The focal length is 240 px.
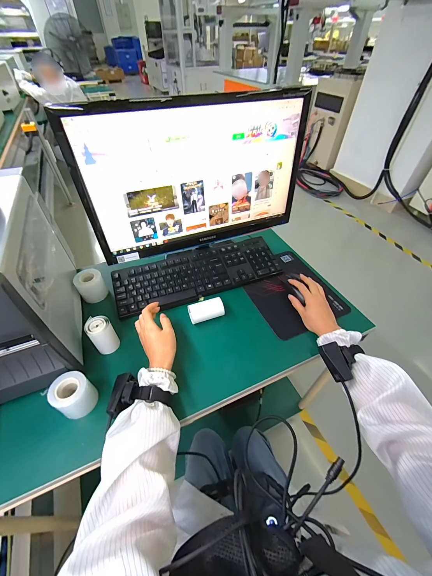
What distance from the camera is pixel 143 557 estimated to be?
0.249 meters

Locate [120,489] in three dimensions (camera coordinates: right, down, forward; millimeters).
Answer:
(-129, 271, 327)

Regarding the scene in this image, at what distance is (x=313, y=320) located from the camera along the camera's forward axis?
0.533 m

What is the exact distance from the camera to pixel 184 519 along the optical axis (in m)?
0.500

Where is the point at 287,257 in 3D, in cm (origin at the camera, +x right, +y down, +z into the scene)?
(21.2, -9.0, 71.6)

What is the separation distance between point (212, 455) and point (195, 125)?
0.769 m

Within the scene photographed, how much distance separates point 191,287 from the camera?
2.009ft

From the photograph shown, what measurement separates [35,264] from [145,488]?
38.0cm

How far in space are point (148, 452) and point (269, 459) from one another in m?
0.410

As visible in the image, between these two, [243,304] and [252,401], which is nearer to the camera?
[243,304]

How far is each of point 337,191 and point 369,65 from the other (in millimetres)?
885

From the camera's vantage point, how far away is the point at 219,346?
53.1 centimetres

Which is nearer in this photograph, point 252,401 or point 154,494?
point 154,494

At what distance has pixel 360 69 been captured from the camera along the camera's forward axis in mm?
1979

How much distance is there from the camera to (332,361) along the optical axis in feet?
1.450

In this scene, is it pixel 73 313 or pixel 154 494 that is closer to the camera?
pixel 154 494

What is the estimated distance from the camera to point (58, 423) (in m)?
0.434

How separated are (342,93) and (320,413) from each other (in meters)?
2.505

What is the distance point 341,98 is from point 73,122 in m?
2.512

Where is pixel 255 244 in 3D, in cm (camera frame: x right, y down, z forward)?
(11.6, -12.8, 70.5)

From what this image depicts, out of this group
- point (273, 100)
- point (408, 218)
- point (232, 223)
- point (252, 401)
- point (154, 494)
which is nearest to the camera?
point (154, 494)

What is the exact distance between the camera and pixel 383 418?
37.8 centimetres

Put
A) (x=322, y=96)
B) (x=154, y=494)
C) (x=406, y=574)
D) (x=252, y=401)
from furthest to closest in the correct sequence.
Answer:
(x=322, y=96) > (x=252, y=401) > (x=154, y=494) > (x=406, y=574)
